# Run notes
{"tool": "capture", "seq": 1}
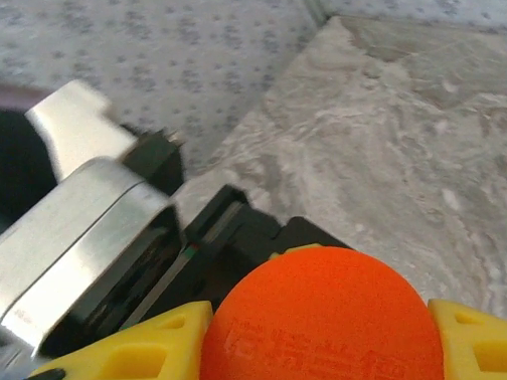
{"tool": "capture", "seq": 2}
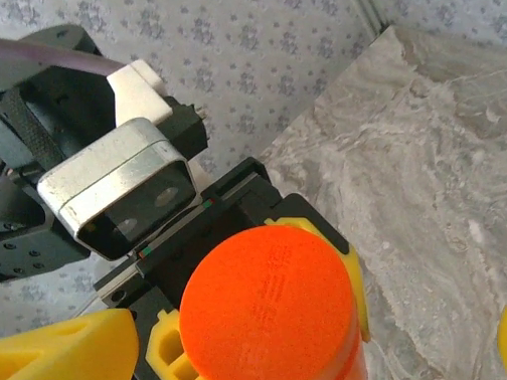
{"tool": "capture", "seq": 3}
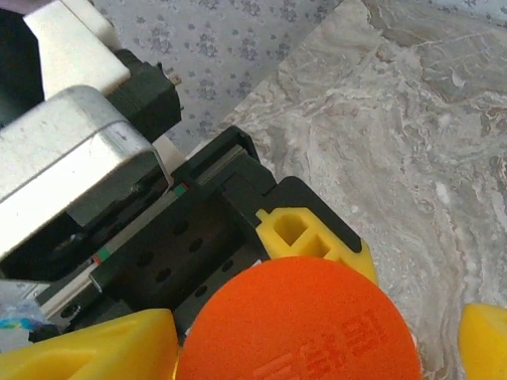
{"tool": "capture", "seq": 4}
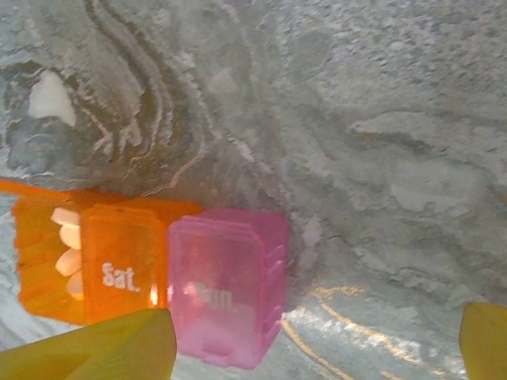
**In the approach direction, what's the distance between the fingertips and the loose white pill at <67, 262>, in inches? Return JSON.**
{"answer_in": 1.4}

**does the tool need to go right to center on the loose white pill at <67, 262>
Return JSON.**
{"answer": false}

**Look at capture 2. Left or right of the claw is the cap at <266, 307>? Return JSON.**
{"answer": "left"}

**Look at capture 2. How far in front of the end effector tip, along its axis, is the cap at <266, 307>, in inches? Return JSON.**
{"answer_in": 0.5}

